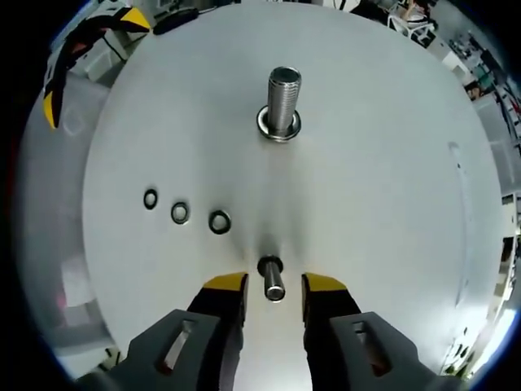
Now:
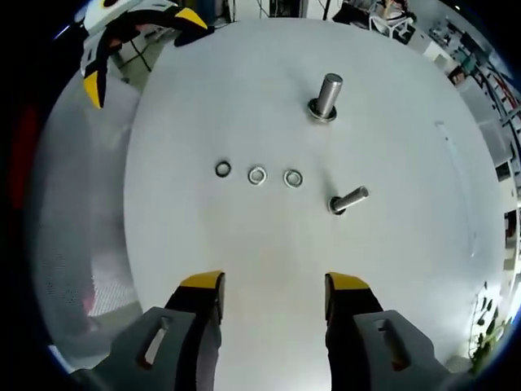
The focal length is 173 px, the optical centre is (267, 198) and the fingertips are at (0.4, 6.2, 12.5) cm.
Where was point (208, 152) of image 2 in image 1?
[142, 177]
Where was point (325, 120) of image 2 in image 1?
[282, 139]
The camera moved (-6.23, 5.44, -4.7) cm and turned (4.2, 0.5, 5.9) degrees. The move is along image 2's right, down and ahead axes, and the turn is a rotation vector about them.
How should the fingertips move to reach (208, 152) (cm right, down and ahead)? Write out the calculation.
In image 1: (142, 177)
Lens distortion: too large to triangulate
Depth ≈ 18.7 cm
Right of the camera ≈ -6.8 cm
Down from the camera ≈ -5.3 cm
Offset = (right, down, depth) - fingertips = (-6.8, -5.3, 18.7) - (0.4, 6.2, 12.5) = (-7.2, -11.5, 6.2) cm
Between the fingers? no
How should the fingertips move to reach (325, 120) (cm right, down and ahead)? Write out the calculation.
In image 1: (282, 139)
Lens distortion: too large to triangulate
Depth ≈ 17.9 cm
Right of the camera ≈ 6.7 cm
Down from the camera ≈ -9.1 cm
Offset = (right, down, depth) - fingertips = (6.7, -9.1, 17.9) - (0.4, 6.2, 12.5) = (6.3, -15.3, 5.4) cm
Between the fingers? no
